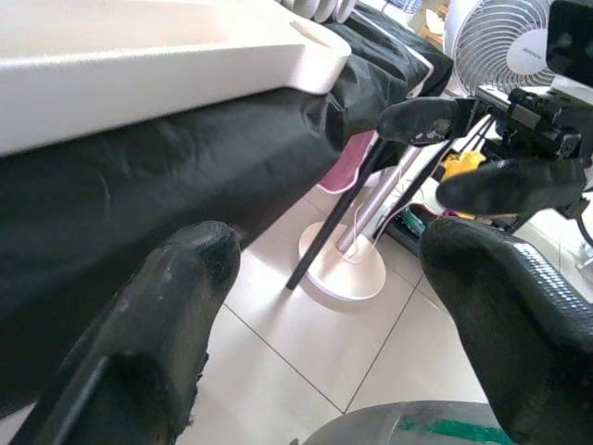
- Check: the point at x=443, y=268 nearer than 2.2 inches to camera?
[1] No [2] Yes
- 1
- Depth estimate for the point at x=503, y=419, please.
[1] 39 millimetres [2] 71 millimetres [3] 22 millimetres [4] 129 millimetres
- 2
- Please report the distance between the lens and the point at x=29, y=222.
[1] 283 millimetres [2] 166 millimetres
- 2
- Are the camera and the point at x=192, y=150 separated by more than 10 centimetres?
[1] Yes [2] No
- 1
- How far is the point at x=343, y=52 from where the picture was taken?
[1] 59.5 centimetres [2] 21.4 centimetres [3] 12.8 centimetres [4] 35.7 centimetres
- 4
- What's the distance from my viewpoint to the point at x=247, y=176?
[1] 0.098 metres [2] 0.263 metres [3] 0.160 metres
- 2
